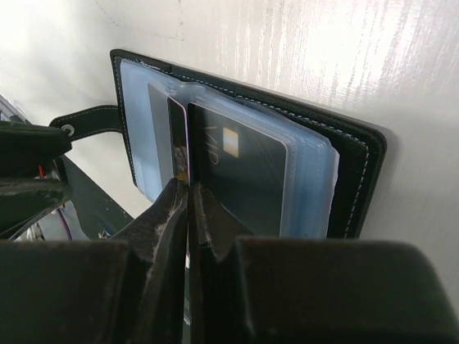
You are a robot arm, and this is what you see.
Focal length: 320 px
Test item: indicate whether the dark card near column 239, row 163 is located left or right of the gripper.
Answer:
Right
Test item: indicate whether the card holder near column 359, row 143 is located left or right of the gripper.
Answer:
Right
